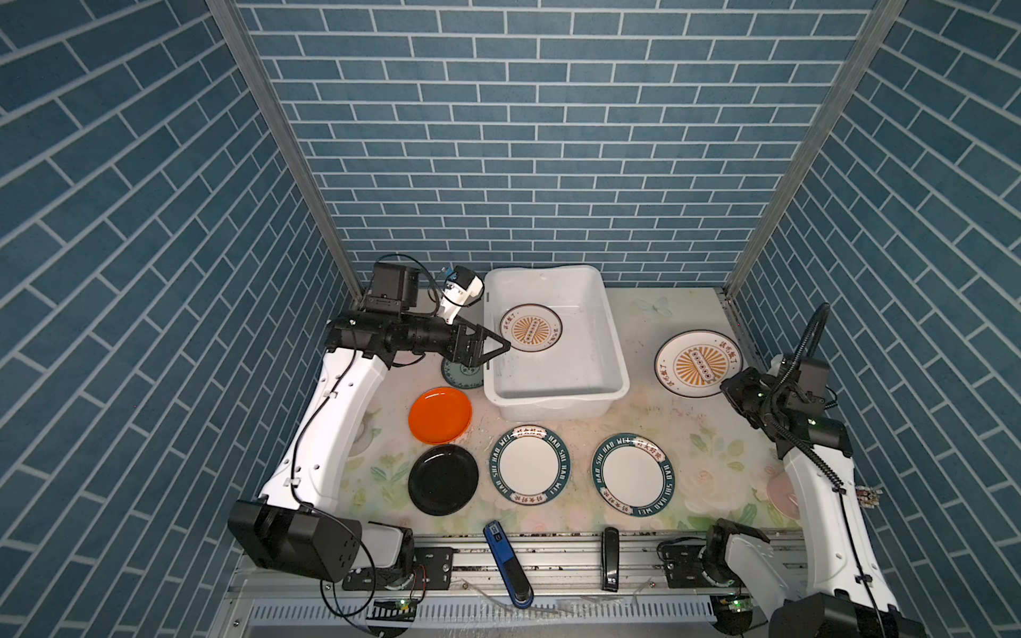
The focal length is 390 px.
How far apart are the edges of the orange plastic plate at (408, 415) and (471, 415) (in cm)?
15.7
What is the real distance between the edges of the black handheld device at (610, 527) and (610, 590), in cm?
10.3
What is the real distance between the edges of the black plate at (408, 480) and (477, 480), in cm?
15.1
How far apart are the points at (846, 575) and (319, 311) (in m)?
1.153
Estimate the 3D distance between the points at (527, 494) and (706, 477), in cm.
40.1
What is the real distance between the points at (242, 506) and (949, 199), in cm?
105.2
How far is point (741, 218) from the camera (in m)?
1.077
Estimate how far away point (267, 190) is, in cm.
85.3
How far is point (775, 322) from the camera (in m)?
1.057
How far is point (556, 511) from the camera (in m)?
0.823
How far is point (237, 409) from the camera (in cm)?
75.3
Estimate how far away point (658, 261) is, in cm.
119.3
